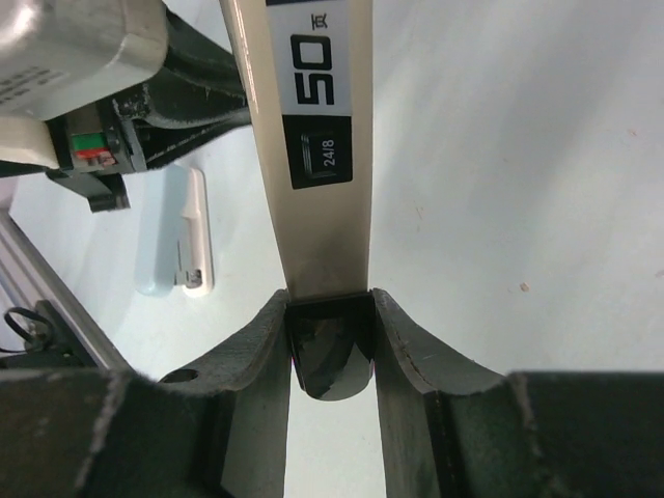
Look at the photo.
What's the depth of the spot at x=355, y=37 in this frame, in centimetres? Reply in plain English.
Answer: In this image, the depth of the spot at x=355, y=37 is roughly 8 centimetres.
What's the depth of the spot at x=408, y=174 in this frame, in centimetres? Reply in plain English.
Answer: In this image, the depth of the spot at x=408, y=174 is roughly 24 centimetres.
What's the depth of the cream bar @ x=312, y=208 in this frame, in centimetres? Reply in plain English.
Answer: In this image, the depth of the cream bar @ x=312, y=208 is roughly 11 centimetres.
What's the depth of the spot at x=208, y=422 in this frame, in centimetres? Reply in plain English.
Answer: In this image, the depth of the spot at x=208, y=422 is roughly 5 centimetres.
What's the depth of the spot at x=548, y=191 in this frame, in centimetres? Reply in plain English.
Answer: In this image, the depth of the spot at x=548, y=191 is roughly 20 centimetres.
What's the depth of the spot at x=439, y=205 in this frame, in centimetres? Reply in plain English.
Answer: In this image, the depth of the spot at x=439, y=205 is roughly 23 centimetres.
